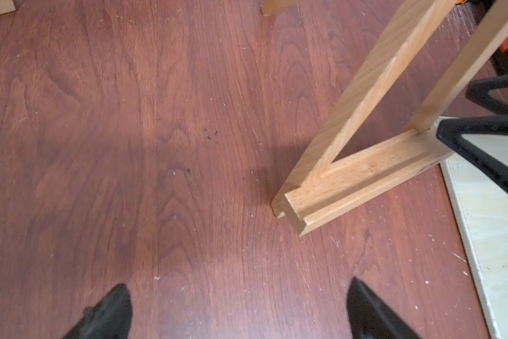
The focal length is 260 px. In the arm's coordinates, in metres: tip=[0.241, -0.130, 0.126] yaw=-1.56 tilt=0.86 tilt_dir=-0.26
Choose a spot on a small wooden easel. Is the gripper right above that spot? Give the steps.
Small wooden easel: pixel (327, 186)
Where the gripper would land: (195, 266)
Offset right in the image ~ 0.092 m
Offset up in the image ~ 0.054 m
Image right, in the arm's axes = (cos(yaw), sin(yaw)) = (cos(-1.56), sin(-1.56)) = (0.011, -1.000)
Image up, in the arm's axes = (-sin(yaw), cos(yaw)) = (1.000, 0.011)
Move = offset right * image right + offset up * image up = 0.092 * (0.011, -1.000) + 0.054 * (1.000, 0.011) = (0.055, -0.091) m
Goal = tip + move = (0.241, -0.130) + (0.055, -0.091) = (0.296, -0.221) m
Length of the move = sqrt(0.055**2 + (-0.091)**2) = 0.106 m
Lined up (within 0.02 m)? 0.106 >= 0.02, so no
